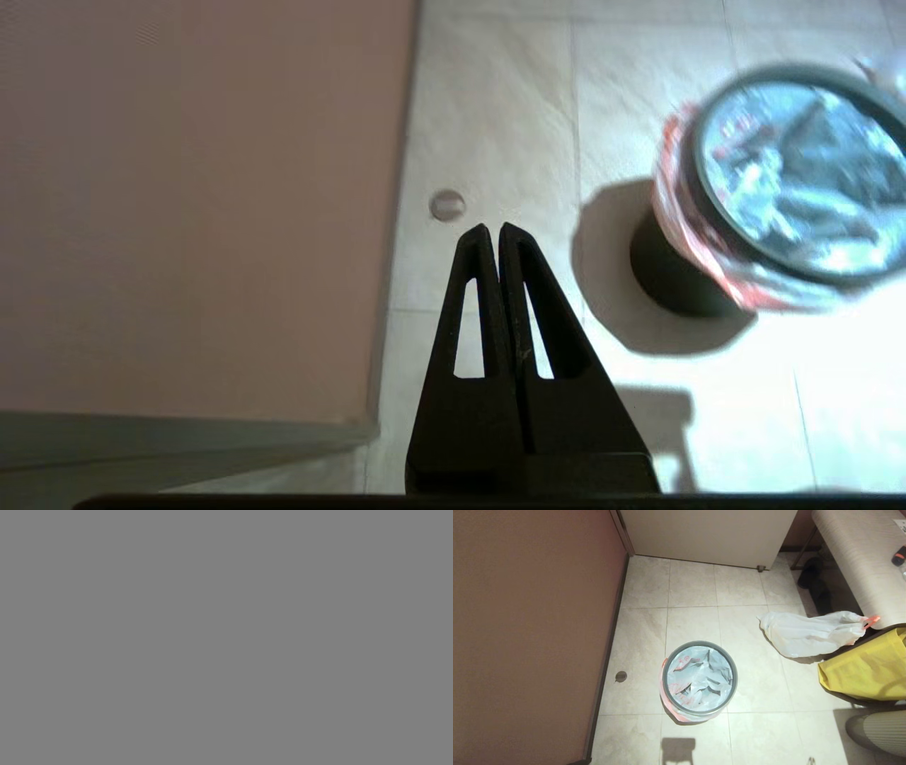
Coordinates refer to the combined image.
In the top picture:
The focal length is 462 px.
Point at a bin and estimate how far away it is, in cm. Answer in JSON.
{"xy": [674, 279], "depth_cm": 61.8}
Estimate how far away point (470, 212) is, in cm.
76.6
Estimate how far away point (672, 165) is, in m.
0.475
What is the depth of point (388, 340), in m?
0.689
